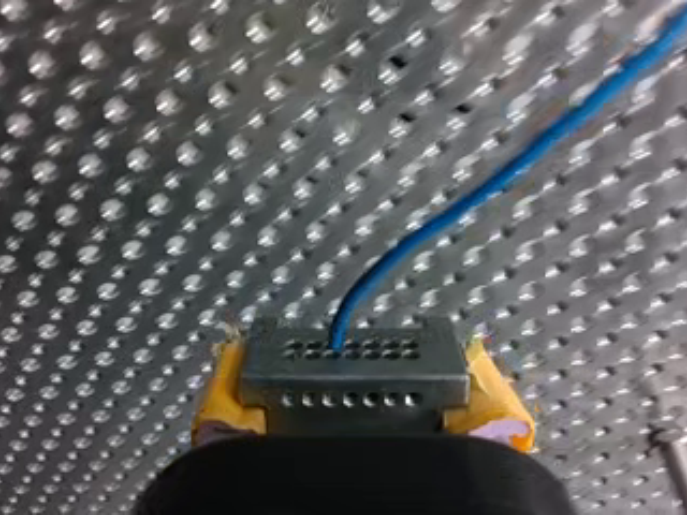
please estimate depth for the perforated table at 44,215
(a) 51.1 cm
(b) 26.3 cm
(b)
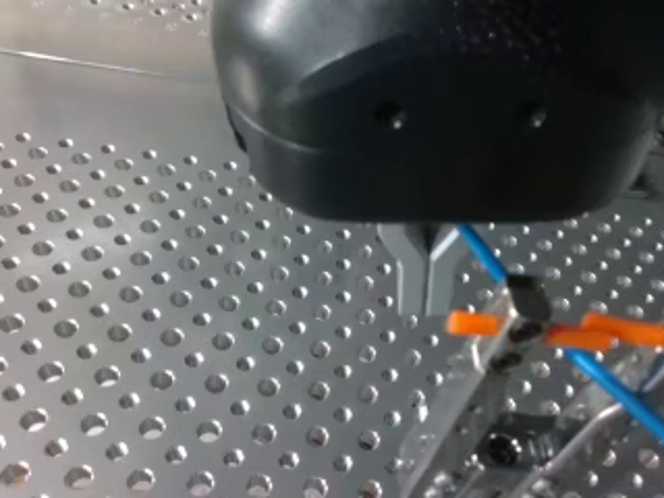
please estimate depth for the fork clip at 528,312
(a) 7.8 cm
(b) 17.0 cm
(a)
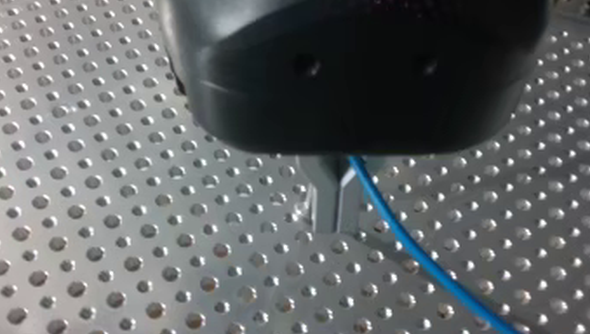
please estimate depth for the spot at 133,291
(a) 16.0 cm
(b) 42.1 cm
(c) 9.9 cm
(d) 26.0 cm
(d)
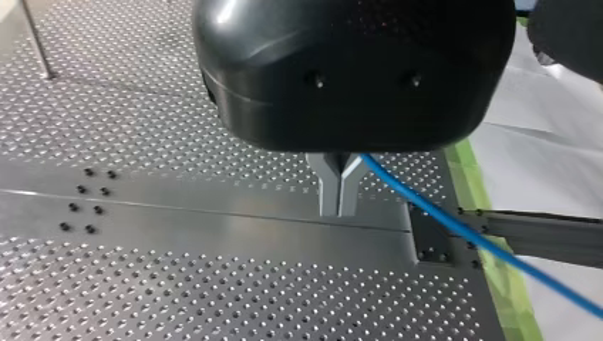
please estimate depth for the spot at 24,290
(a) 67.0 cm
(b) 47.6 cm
(b)
